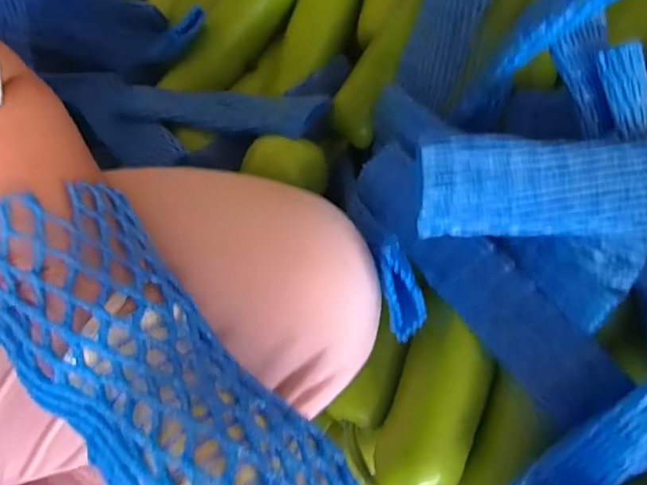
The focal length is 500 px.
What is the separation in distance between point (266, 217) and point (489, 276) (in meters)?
0.144

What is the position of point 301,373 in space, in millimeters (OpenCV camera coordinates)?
(-10, 68, 271)

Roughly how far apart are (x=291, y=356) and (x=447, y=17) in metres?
0.299

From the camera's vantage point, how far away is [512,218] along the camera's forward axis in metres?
0.259

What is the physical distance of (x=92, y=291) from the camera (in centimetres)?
22.8

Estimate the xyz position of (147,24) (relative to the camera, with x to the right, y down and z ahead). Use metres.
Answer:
(-0.199, -0.254, 0.596)

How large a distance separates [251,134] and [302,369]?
0.232 metres

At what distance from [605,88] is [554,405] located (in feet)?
0.633

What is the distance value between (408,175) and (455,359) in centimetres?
13.1

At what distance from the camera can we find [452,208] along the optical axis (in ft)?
0.840

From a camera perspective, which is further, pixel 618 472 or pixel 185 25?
pixel 185 25

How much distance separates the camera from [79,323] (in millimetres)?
223

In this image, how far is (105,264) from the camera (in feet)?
0.785

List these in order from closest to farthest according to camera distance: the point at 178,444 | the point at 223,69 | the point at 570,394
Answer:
the point at 178,444 < the point at 570,394 < the point at 223,69

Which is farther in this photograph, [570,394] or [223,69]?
[223,69]

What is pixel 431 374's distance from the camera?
0.332m

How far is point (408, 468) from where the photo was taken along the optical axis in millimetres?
311

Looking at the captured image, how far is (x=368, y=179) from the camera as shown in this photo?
0.362 metres

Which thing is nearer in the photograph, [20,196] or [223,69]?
[20,196]

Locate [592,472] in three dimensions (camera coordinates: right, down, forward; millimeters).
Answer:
(149, 127, 267)

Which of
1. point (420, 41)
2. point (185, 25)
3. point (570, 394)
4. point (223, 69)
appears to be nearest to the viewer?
point (570, 394)

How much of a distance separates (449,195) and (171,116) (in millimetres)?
312

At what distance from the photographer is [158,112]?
1.596 feet
